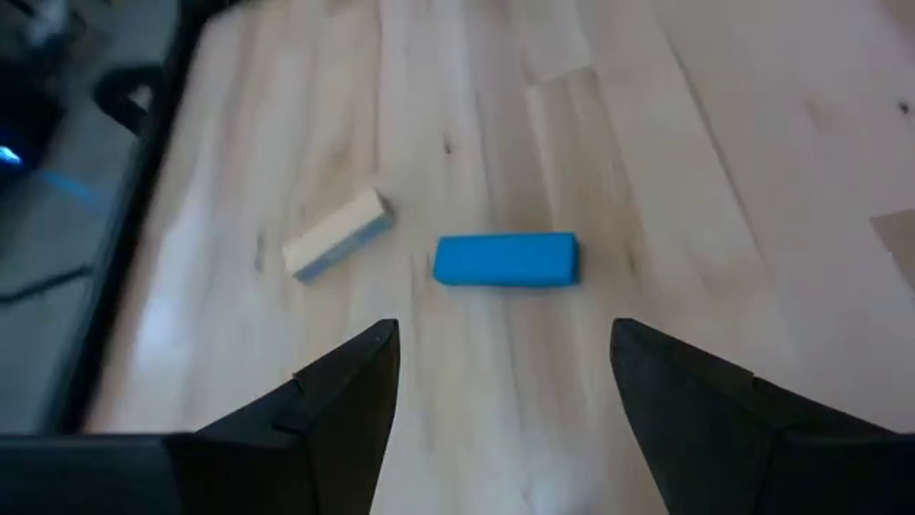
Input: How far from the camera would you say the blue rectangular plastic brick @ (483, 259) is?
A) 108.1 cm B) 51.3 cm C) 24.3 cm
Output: C
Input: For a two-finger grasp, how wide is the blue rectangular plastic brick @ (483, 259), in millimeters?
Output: 27 mm.
